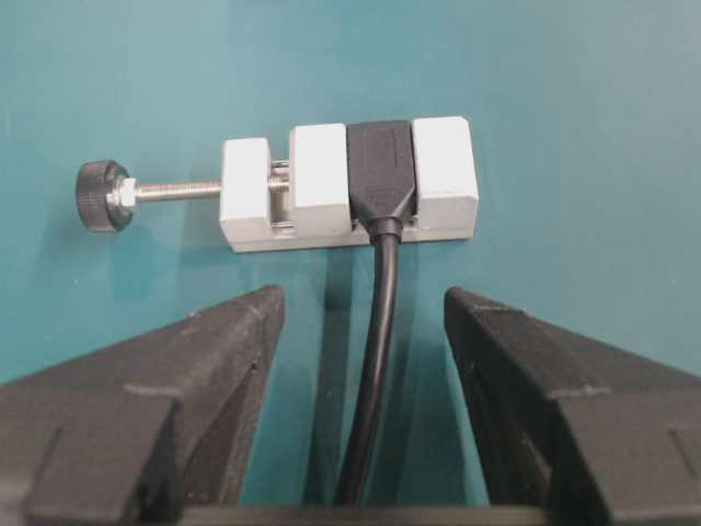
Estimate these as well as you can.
* **the block seen at (444, 181) observed depth:** 168 mm
* **viewer distance to the spot at pixel (458, 93):** 208 mm
* **depth to the spot at pixel (301, 224):** 173 mm
* **depth to the spot at pixel (294, 380):** 169 mm
* **distance camera to the spot at pixel (560, 33):** 216 mm
* **depth of the spot at pixel (15, 340):** 179 mm
* **real distance the spot at pixel (560, 33) to the block seen at (444, 181):** 83 mm
